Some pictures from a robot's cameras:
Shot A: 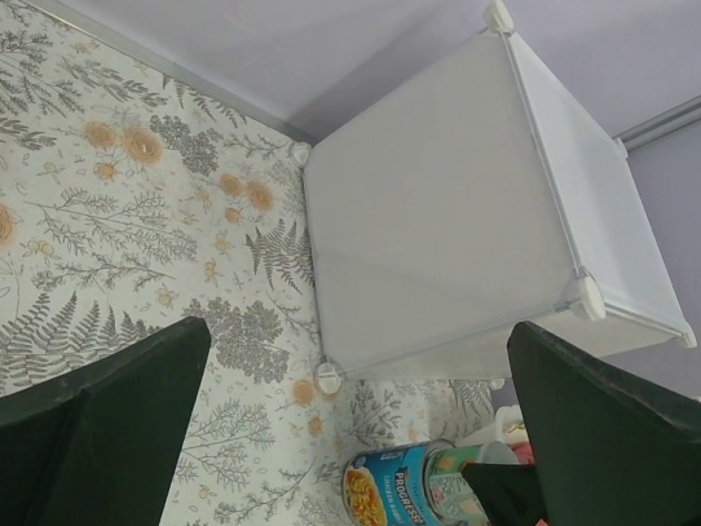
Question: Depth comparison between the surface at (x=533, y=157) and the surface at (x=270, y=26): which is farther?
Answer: The surface at (x=270, y=26).

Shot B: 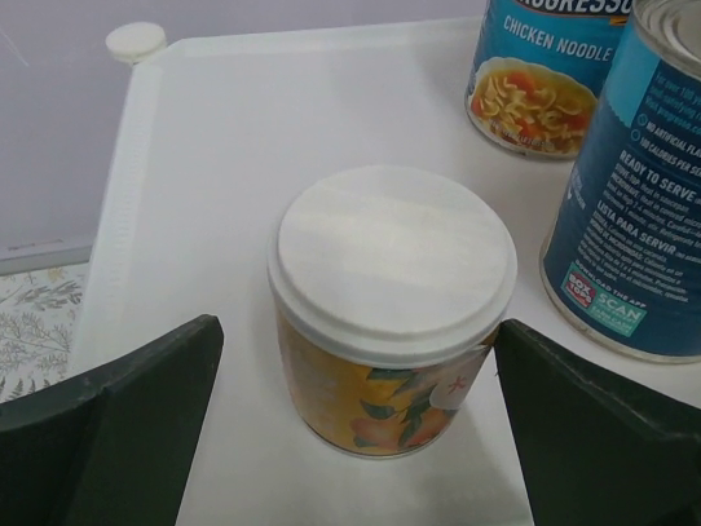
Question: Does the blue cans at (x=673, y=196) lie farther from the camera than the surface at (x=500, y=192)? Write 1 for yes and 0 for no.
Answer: 0

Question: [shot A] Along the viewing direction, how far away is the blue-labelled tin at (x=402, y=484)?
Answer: 493mm.

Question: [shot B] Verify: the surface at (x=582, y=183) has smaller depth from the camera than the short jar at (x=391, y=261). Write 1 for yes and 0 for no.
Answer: 0

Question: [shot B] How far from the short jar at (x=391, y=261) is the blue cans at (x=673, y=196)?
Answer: 87mm.

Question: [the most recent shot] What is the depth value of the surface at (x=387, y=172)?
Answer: 148mm.

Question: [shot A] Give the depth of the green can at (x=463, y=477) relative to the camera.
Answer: 441mm.

